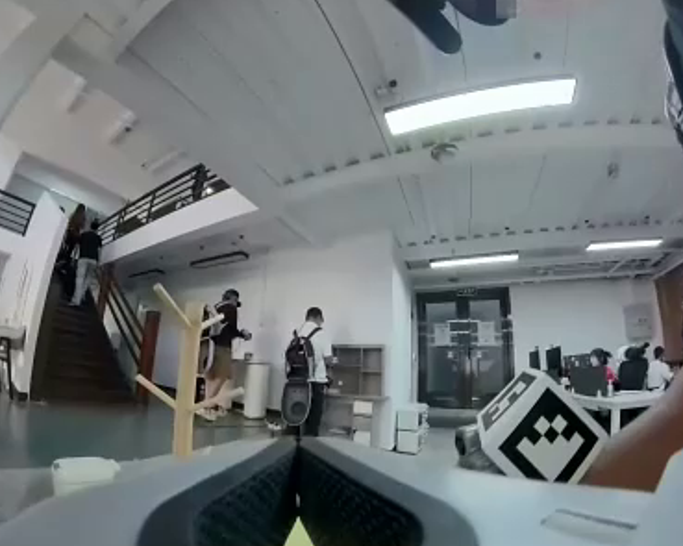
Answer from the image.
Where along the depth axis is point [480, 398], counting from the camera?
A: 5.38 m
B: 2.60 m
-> A
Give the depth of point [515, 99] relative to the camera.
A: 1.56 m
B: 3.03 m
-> A
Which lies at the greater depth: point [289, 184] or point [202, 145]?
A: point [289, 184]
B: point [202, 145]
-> A
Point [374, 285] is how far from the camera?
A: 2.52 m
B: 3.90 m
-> B
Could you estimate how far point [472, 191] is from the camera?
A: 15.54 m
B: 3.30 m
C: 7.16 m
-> B
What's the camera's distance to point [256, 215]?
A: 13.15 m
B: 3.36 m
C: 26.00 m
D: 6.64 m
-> B
